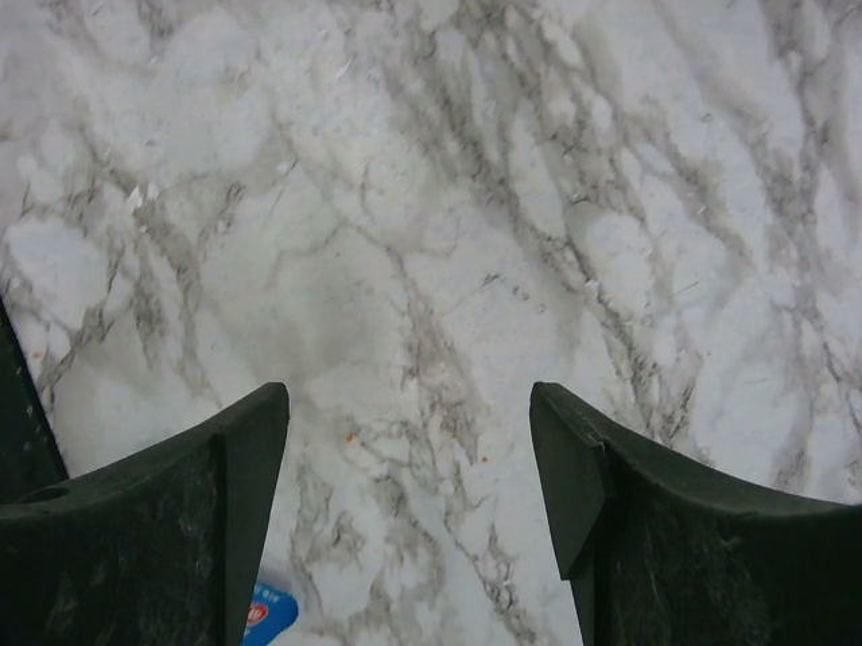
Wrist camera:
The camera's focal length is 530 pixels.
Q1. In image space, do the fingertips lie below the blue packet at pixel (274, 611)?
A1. no

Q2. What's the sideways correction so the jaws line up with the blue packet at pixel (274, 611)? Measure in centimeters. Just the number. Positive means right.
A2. -7.7

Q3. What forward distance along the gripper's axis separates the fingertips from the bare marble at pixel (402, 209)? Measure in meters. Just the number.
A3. 0.161

